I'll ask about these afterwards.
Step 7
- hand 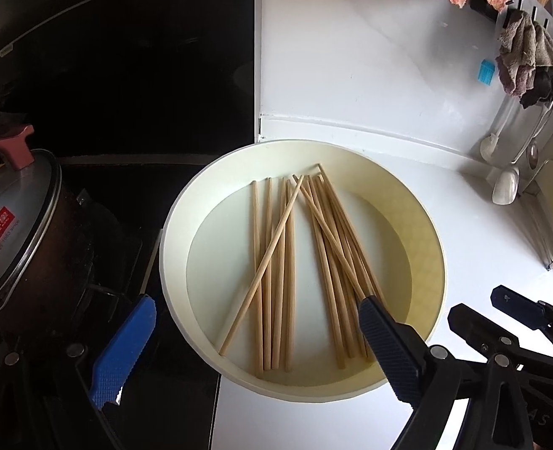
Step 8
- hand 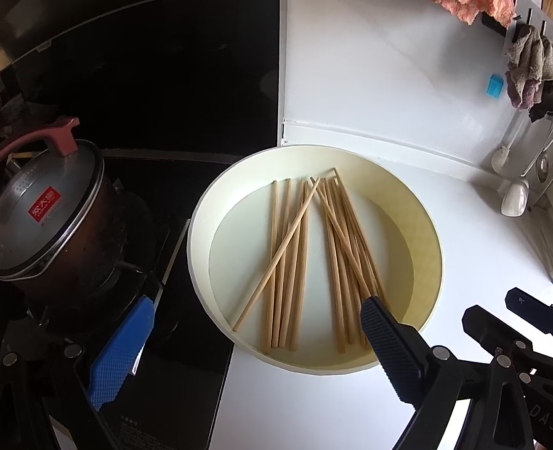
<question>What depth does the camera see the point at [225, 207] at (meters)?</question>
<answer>0.331 meters</answer>
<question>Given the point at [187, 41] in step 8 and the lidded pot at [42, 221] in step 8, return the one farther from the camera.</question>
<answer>The point at [187, 41] in step 8</answer>
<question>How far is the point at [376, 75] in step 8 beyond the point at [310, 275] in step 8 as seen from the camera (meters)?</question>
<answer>0.058 meters</answer>
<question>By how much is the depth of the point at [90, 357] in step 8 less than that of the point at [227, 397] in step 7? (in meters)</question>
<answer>0.153 meters</answer>
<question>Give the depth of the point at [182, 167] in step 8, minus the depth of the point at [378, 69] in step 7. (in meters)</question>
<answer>0.096 meters</answer>
